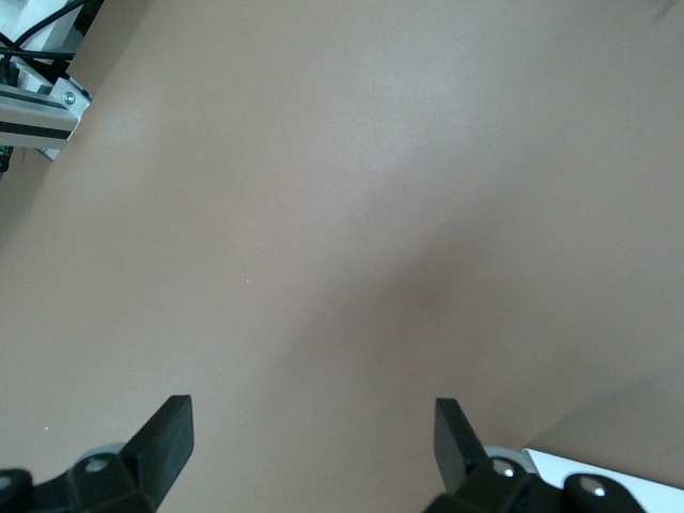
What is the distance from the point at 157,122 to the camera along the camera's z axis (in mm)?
407

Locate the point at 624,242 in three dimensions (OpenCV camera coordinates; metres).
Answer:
(0.255, -0.015, 0.373)

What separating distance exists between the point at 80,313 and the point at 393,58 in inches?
16.80

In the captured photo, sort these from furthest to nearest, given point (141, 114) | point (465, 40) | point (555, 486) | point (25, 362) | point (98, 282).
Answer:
point (25, 362) > point (98, 282) > point (141, 114) > point (465, 40) > point (555, 486)

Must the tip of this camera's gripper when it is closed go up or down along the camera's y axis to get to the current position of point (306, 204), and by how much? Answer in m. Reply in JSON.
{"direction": "up", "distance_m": 0.112}

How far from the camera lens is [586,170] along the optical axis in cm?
36.6

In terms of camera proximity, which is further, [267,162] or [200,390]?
[200,390]

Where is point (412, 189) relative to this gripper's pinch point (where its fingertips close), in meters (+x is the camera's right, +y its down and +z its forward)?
(0.074, -0.124, 0.224)

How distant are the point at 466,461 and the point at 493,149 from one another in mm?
318

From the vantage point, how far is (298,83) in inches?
15.09

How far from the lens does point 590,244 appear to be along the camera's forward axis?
0.38 metres

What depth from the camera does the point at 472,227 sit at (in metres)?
0.39

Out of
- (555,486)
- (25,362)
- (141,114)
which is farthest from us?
(25,362)

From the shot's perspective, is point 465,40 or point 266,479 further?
point 266,479

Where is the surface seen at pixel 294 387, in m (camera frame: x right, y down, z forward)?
(-0.054, 0.139, 0.443)

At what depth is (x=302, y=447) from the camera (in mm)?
456

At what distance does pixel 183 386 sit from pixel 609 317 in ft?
1.46

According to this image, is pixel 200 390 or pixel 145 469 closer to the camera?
pixel 145 469

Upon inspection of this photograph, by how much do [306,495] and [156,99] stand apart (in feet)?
1.48

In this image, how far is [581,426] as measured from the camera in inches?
16.17

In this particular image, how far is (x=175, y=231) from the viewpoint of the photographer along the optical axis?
42.6 centimetres

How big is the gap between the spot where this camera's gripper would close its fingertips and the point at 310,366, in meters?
0.28

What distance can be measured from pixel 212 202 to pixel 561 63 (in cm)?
34.4

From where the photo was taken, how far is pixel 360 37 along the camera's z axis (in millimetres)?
369

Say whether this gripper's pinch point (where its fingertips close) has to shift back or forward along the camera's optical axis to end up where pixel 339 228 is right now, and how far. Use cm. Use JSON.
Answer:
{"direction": "forward", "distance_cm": 24.0}

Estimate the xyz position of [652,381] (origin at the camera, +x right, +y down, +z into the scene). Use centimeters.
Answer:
(29.6, 11.8, 39.3)

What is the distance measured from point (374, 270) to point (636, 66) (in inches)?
11.20
